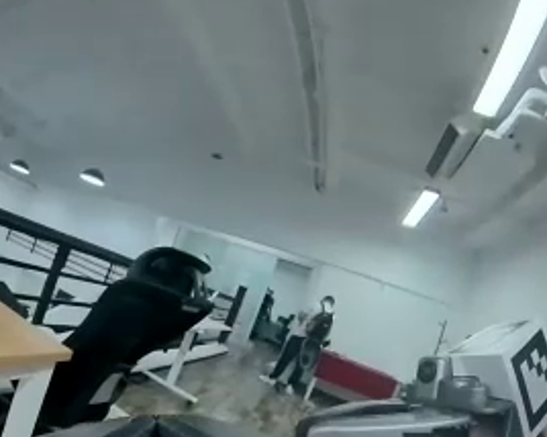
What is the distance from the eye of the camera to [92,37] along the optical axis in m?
3.046

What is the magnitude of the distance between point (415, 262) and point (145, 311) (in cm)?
525.1

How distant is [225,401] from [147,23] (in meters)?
4.085

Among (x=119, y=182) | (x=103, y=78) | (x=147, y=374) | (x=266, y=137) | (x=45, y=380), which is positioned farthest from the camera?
(x=119, y=182)

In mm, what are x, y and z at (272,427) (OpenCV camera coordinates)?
(119, 1987, 2679)

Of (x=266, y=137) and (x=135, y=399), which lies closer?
(x=135, y=399)

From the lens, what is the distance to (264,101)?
397.6cm

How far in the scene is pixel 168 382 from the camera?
7.879 ft

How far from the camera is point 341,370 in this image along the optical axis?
14.416 feet

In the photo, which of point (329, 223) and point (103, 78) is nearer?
point (103, 78)

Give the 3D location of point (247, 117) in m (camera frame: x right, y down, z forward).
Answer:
(-0.302, -1.394, 4.343)

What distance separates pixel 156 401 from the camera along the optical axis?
208.6 centimetres

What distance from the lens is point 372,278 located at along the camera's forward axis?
5212 mm

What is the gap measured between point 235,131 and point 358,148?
1.737m

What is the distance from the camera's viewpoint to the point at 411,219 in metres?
4.617

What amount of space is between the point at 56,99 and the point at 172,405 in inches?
192.59

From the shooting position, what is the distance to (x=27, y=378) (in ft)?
1.559

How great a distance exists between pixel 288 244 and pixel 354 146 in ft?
6.355

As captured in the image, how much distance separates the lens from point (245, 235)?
17.991 ft

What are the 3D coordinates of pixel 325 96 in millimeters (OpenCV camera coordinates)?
(636, -1379, 3702)

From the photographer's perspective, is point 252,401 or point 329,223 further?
point 329,223

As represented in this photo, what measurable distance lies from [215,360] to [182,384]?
1723 mm

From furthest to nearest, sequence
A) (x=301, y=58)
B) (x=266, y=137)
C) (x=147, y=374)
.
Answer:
(x=266, y=137), (x=301, y=58), (x=147, y=374)
